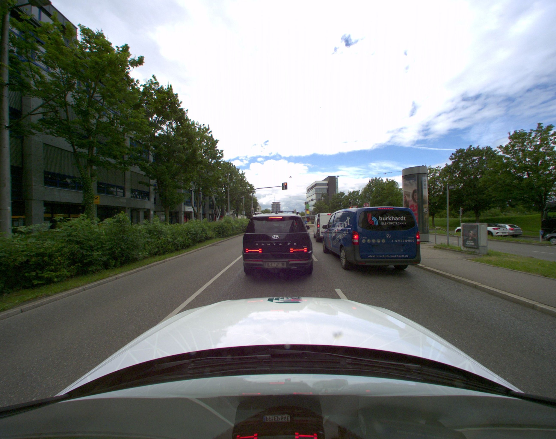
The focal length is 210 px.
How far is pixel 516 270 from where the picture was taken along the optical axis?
5.44m

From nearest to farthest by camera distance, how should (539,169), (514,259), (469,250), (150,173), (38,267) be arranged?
1. (38,267)
2. (514,259)
3. (469,250)
4. (150,173)
5. (539,169)

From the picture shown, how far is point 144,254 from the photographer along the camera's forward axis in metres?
7.55

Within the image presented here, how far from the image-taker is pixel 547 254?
13.0m

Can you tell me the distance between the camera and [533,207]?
22.8 meters

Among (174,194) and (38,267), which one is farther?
(174,194)

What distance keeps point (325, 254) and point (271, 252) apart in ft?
15.1

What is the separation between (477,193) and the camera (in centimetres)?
3066

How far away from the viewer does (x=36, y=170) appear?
42.7 feet

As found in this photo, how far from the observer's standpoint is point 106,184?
18.4m

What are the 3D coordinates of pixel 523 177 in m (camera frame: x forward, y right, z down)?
(22.39, 25.96, -4.29)

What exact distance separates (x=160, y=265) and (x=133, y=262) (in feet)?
3.61

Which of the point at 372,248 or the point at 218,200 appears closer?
the point at 372,248

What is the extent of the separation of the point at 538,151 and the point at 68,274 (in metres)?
36.4

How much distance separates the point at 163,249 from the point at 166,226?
116cm

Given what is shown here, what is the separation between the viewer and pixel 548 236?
16929mm

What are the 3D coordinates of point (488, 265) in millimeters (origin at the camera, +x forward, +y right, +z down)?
(5998, 5970, 1358)

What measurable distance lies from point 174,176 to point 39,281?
1802 centimetres

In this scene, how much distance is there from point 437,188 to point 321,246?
3342 centimetres

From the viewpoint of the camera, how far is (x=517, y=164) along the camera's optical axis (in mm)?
22369

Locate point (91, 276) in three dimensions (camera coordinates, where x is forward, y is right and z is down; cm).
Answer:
(586, -537, 163)

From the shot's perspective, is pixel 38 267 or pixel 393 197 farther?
pixel 393 197

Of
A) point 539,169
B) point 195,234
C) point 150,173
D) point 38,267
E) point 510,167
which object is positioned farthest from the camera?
point 510,167
